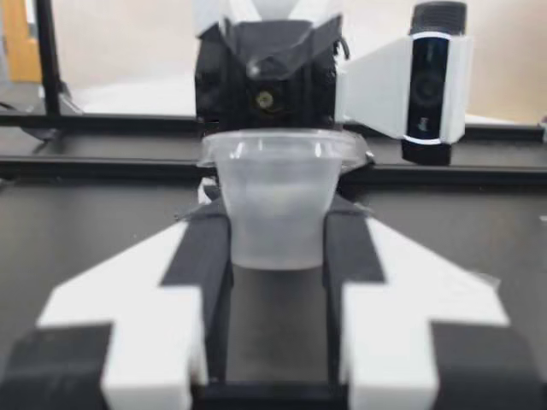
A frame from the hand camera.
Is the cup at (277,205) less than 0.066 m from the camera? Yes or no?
No
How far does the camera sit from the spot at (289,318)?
0.406 m
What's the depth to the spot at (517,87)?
0.903 m
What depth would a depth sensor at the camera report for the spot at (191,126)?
0.800 m
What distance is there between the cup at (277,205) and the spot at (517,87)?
0.922 m
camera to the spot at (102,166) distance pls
0.638 m
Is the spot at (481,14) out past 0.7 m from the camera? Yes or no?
Yes
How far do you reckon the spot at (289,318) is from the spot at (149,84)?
0.570 m
